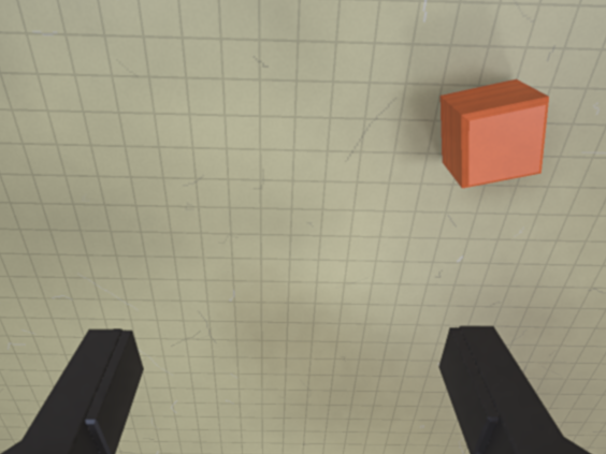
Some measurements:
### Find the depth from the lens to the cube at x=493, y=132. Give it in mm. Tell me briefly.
The cube at x=493, y=132 sits 117mm from the camera.

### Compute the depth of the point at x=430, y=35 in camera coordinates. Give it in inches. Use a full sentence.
The camera sees the point at x=430, y=35 at a depth of 4.9in.

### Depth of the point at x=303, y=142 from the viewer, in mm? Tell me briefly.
The point at x=303, y=142 is at a depth of 139mm.

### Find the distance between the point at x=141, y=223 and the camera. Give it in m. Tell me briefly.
The point at x=141, y=223 appears at a camera distance of 0.153m.

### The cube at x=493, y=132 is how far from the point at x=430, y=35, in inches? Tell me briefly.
Straight-line distance, the point at x=430, y=35 to the cube at x=493, y=132: 1.3in.

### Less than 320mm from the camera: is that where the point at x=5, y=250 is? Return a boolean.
True

